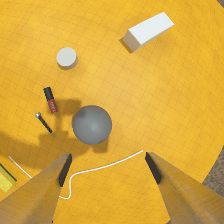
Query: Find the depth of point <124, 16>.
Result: Point <124, 16> sits 21.9 cm from the camera.
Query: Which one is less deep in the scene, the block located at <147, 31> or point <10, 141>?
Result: From the camera's viewpoint, the closer of the block located at <147, 31> and point <10, 141> is the block located at <147, 31>.
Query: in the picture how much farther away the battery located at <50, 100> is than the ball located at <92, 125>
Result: How much farther the battery located at <50, 100> is than the ball located at <92, 125> from the camera: 3.5 cm.
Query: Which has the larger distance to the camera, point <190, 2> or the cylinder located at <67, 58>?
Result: Of point <190, 2> and the cylinder located at <67, 58>, the one farther from the camera is point <190, 2>.
